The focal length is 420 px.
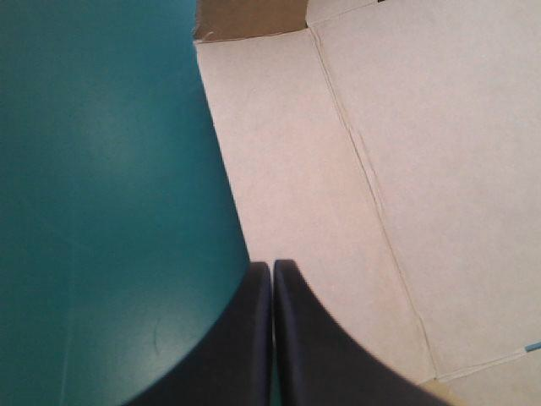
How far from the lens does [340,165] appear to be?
1.022 feet

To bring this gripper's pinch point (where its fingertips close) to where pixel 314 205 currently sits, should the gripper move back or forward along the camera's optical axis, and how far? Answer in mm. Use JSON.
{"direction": "forward", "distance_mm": 188}

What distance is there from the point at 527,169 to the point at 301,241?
164 mm

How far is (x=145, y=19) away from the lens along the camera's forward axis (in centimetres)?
37.2

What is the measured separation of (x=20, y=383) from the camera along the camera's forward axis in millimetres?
313

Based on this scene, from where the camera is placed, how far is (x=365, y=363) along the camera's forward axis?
0.07 meters

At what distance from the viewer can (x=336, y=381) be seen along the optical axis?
0.06 meters

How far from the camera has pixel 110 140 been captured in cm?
34.9

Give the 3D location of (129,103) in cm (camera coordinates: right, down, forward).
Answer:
(-11.6, -6.6, 35.5)

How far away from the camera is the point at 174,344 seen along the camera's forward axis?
0.30 meters

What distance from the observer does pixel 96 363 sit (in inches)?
12.18

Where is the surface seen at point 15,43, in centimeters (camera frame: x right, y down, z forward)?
(-22.8, -12.6, 38.3)

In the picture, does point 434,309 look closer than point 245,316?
No

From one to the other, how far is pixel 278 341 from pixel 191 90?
0.28 metres

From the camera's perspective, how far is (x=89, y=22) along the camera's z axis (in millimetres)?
380

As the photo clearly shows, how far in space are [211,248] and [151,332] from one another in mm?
75

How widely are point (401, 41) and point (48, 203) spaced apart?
0.31m

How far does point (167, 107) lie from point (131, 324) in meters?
0.17

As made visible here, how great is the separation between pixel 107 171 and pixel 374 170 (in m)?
0.21

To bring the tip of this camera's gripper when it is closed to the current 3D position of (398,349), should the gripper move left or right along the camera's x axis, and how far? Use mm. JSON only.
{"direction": "right", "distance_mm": 86}

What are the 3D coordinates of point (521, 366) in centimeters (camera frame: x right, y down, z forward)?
(16.2, 11.8, 26.9)

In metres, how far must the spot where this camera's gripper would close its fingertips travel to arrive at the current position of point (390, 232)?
0.20

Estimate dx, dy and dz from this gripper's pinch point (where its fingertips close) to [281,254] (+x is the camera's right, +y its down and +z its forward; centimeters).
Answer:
(0.8, 2.1, 18.4)

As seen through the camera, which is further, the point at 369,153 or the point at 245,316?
the point at 369,153
